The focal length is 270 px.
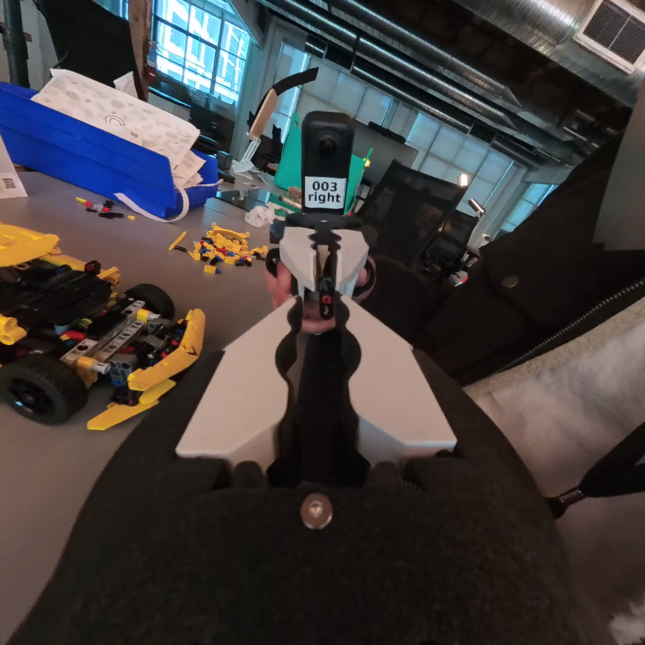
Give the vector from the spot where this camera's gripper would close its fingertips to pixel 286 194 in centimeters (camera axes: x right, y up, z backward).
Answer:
(-16.6, 58.2, -110.6)

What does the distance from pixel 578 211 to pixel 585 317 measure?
112mm

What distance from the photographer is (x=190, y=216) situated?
1.782 feet

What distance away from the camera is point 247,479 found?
0.188 ft

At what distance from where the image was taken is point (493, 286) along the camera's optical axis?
0.311m

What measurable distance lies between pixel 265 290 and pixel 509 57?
18.408ft

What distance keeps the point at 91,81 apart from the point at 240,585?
78.8 centimetres

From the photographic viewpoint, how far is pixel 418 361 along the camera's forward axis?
9.0cm

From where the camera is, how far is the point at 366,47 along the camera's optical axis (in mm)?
4593

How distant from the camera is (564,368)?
24.5 centimetres

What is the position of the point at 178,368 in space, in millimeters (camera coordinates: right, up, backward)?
(-102, -33, -193)

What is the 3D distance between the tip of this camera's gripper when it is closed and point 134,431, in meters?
0.106

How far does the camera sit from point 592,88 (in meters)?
3.566

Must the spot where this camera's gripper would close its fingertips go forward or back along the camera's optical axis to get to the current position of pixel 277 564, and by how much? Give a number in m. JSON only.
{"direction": "back", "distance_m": 0.109}

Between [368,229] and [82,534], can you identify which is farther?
[368,229]

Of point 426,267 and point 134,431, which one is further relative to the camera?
point 426,267

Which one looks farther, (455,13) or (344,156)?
(455,13)

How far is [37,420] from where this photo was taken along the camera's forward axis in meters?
0.159

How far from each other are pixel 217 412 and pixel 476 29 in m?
5.632

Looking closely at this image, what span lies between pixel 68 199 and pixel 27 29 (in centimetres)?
469.5

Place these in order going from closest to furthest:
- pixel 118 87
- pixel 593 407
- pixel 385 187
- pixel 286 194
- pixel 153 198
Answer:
pixel 593 407 → pixel 153 198 → pixel 118 87 → pixel 286 194 → pixel 385 187

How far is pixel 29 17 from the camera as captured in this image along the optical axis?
2860 mm

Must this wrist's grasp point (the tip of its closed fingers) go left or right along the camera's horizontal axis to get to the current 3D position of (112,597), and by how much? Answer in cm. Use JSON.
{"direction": "left", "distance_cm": 3.1}

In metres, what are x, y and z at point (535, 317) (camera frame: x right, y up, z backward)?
(0.210, 0.005, -0.267)

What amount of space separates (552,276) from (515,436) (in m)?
0.161

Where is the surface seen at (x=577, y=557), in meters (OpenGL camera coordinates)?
(0.177, -0.163, -0.188)

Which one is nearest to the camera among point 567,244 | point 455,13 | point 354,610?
point 354,610
